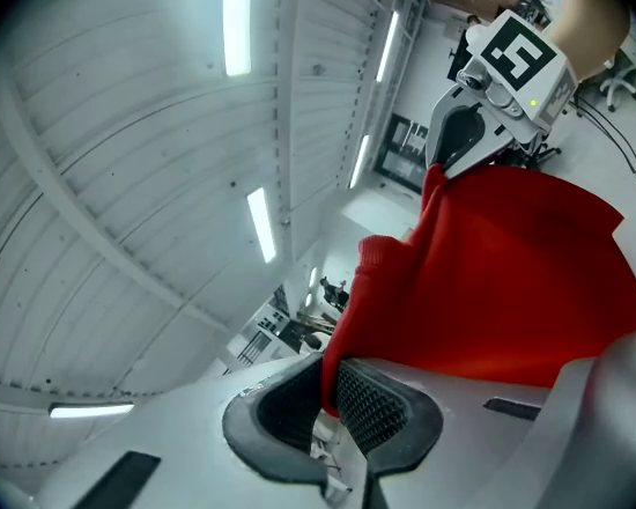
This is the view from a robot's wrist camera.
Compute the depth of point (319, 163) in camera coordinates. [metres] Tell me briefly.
Roughly 2.91 metres from the viewpoint.
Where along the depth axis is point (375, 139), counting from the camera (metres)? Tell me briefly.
About 3.84 metres from the camera.
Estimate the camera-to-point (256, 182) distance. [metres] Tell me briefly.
Maybe 2.03 metres.
